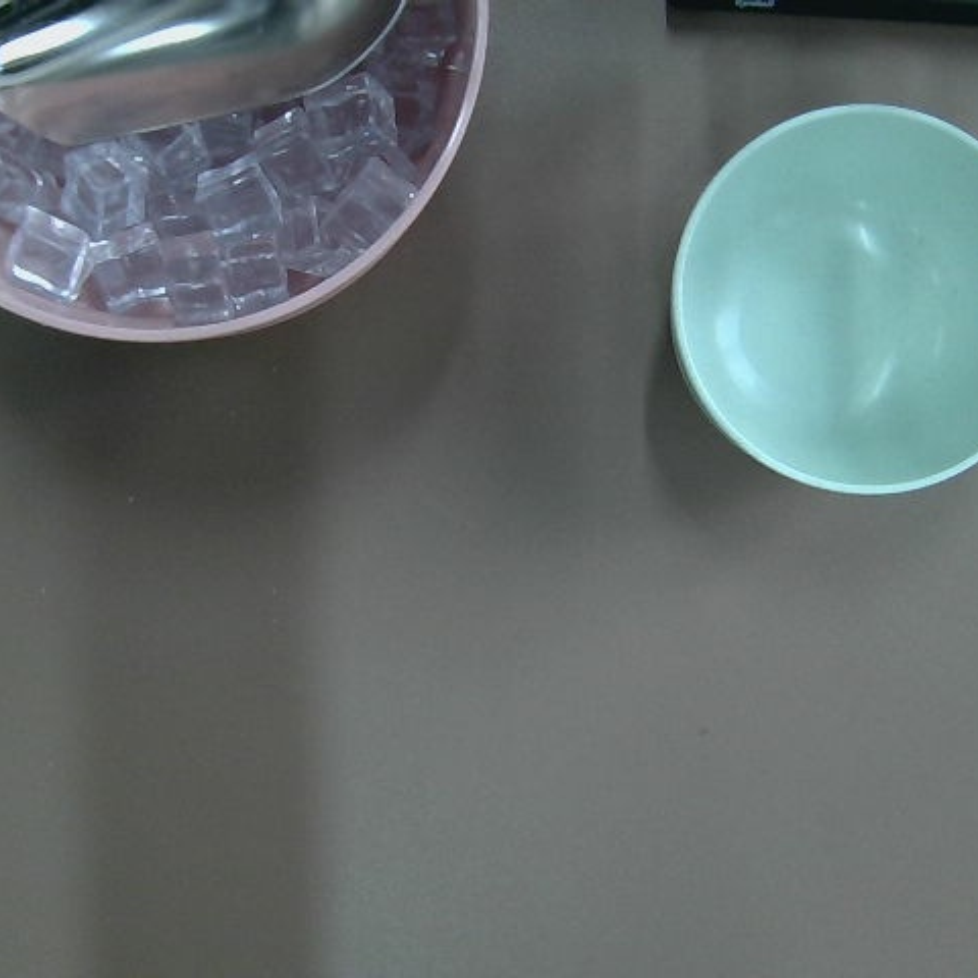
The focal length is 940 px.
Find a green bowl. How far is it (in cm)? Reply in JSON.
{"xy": [866, 274], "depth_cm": 37.0}
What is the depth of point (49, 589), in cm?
36.8
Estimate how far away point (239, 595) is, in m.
0.370
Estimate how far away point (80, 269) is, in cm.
31.4
